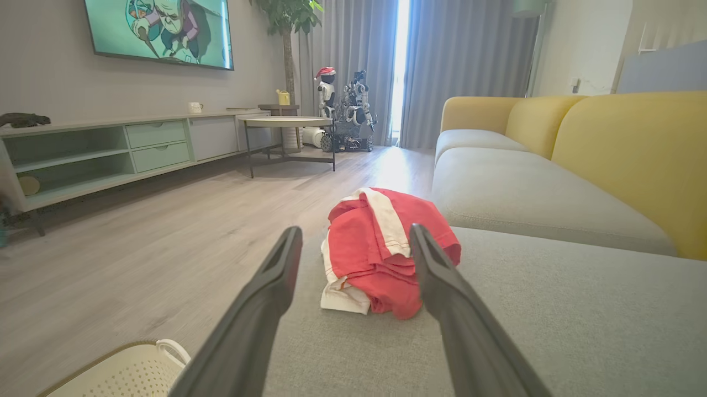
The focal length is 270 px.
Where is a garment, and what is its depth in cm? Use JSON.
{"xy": [369, 265], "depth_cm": 31.4}
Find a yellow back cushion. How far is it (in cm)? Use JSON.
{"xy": [632, 135], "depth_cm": 85.1}
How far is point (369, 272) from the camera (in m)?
0.31
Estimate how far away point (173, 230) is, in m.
1.34
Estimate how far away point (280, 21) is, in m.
3.06
